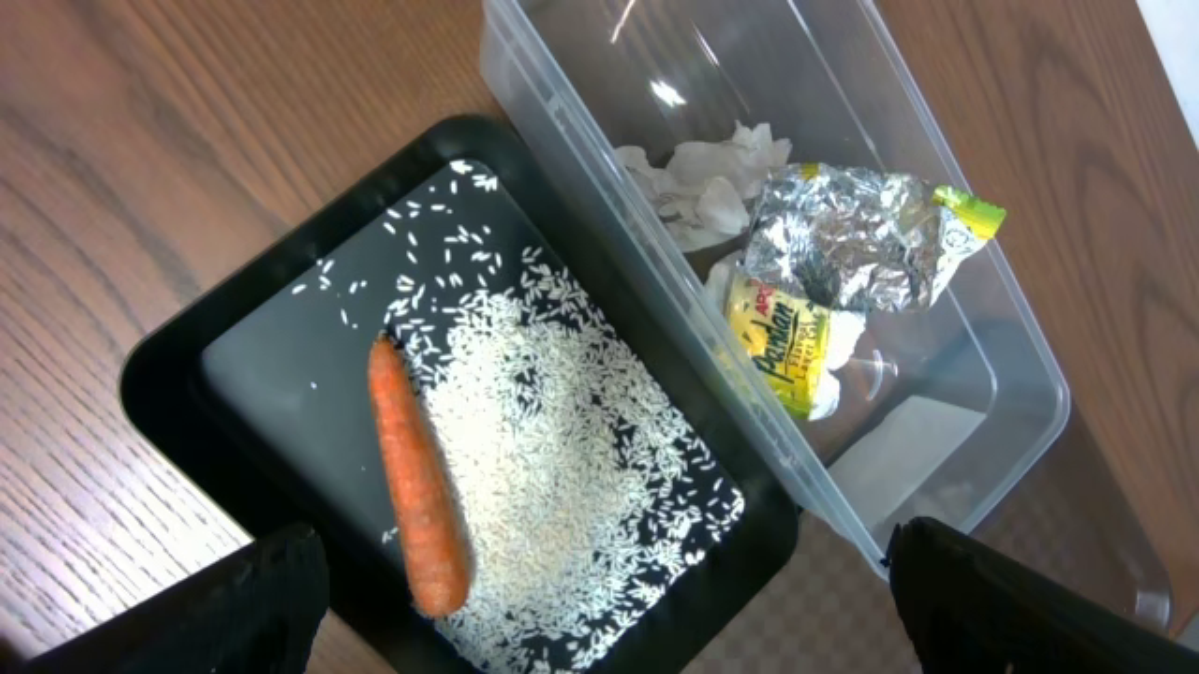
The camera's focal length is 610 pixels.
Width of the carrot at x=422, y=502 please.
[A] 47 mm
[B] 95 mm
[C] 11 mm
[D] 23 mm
[D] 23 mm
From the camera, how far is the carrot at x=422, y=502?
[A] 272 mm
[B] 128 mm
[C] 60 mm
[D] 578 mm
[A] 272 mm
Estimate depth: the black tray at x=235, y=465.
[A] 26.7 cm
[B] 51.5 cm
[A] 26.7 cm
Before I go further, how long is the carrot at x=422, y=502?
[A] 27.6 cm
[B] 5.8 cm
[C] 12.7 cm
[C] 12.7 cm
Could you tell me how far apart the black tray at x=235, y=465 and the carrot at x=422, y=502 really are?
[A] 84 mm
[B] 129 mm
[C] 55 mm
[A] 84 mm
